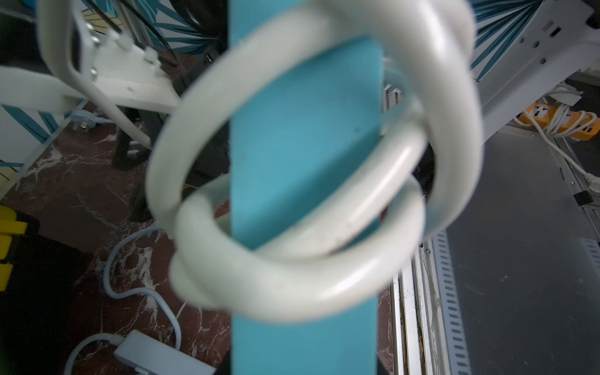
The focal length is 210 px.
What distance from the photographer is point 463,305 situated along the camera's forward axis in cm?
39.4

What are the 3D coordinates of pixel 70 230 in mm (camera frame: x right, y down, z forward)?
(-393, 70, 359)

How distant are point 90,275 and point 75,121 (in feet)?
0.985

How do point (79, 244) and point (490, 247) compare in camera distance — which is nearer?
point (79, 244)

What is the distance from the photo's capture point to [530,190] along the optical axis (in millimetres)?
542

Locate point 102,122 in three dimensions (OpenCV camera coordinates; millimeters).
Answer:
(-424, -130, 452)

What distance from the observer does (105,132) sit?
0.452m

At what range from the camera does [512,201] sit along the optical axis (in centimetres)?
52.0

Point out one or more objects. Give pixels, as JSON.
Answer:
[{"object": "thick white cord", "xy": [324, 286]}]

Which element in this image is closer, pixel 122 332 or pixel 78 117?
pixel 122 332

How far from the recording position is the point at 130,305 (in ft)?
1.067

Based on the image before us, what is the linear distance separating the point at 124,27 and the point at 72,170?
16.37 inches

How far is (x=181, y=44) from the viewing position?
0.625 meters

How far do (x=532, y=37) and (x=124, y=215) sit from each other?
0.624 metres

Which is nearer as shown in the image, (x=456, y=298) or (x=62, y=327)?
(x=62, y=327)

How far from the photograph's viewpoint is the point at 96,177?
406mm

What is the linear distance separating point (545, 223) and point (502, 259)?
0.178m

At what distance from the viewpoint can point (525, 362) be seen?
36.3 centimetres
